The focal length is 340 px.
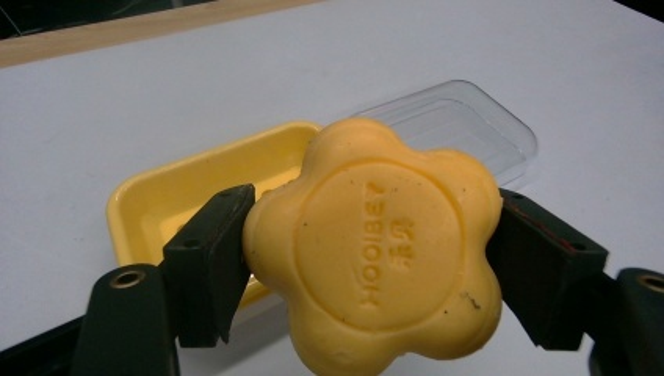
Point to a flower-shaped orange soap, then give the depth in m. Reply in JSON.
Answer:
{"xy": [387, 248], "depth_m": 0.068}

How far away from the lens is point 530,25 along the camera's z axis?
0.387 meters

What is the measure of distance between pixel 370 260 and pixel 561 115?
30.6 centimetres

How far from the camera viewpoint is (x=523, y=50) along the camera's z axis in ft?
1.159

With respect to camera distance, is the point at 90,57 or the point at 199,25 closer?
the point at 90,57

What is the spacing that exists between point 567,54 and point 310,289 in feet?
1.362

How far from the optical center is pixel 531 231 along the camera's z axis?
0.245 ft

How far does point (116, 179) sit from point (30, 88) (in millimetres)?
133

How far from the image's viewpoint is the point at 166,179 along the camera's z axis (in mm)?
187

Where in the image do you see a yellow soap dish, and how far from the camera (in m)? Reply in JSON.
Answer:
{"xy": [157, 201], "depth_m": 0.190}

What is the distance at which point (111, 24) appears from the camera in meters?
0.356

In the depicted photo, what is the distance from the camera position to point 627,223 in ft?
0.746

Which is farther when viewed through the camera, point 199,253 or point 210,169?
point 210,169

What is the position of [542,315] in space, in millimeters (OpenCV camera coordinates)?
(45, 27, 72)

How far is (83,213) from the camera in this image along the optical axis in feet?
0.676

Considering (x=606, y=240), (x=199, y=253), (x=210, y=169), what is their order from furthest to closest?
(x=606, y=240) → (x=210, y=169) → (x=199, y=253)

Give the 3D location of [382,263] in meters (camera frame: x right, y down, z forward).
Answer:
(0.010, 0.015, 0.068)

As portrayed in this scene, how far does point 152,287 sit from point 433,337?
0.178ft

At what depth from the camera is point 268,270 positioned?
7.3cm
